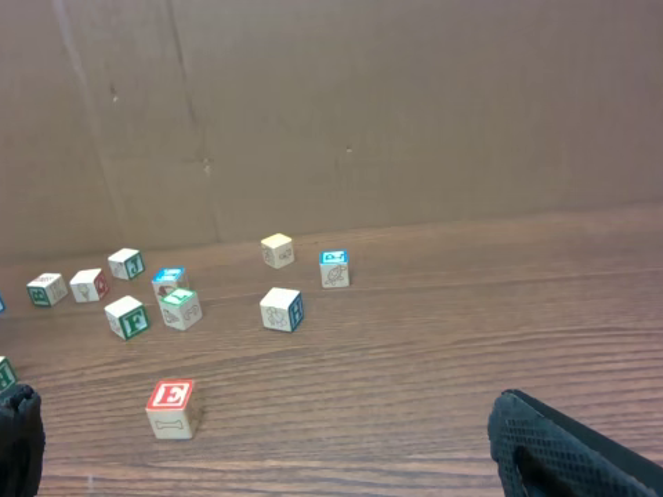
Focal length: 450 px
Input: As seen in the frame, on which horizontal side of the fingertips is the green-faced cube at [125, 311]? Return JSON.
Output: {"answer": "left"}
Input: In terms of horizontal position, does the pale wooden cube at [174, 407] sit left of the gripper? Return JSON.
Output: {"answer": true}
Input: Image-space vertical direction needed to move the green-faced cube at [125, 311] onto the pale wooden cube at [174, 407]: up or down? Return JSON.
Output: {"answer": "down"}
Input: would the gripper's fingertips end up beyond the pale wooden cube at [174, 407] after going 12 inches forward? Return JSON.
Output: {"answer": true}
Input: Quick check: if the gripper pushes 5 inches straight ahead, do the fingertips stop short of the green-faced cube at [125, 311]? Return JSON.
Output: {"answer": true}
